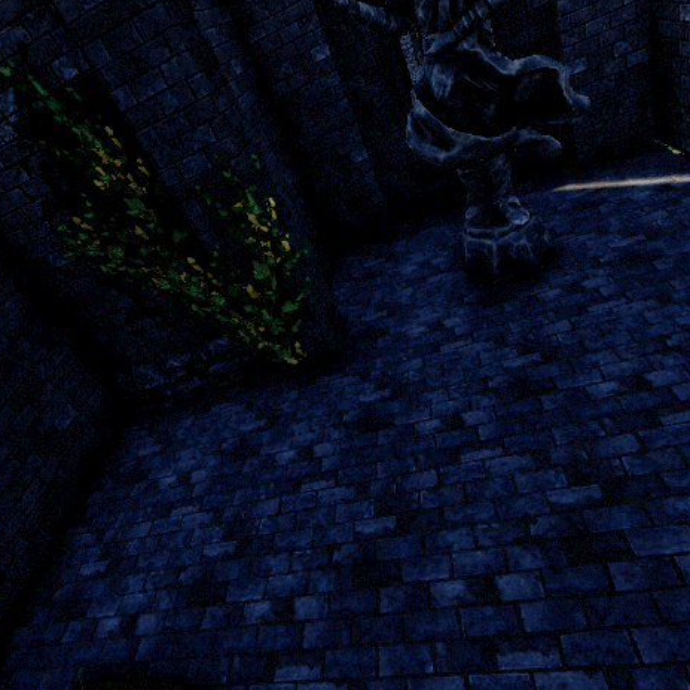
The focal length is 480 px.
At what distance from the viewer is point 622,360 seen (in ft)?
14.2

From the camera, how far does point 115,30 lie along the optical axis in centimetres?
372

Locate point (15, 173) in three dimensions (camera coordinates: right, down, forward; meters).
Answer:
(-3.52, -1.83, 4.79)

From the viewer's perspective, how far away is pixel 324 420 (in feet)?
16.9

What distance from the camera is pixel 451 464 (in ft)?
13.6

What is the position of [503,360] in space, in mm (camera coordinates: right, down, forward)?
(1554, 146, 4844)

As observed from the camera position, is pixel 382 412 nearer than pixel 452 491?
No

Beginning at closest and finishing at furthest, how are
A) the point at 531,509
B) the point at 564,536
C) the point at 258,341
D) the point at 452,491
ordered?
the point at 564,536
the point at 531,509
the point at 452,491
the point at 258,341

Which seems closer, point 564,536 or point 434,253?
point 564,536

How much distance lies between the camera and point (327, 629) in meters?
3.47

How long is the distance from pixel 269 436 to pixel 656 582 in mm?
3536

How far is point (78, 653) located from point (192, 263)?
12.2 ft

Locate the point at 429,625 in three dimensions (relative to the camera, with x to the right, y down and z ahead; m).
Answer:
(0.54, 1.84, 3.26)

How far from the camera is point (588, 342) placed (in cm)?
462

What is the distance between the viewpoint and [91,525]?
5243 millimetres

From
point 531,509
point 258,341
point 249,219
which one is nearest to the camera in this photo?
point 531,509

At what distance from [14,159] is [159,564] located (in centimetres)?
436

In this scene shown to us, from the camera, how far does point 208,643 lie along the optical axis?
3.71 meters

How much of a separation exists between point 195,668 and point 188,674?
0.21 feet

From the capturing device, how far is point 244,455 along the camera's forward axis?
519cm

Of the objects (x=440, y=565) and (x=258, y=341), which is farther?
(x=258, y=341)

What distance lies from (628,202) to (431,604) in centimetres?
537

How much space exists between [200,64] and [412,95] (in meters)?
2.19
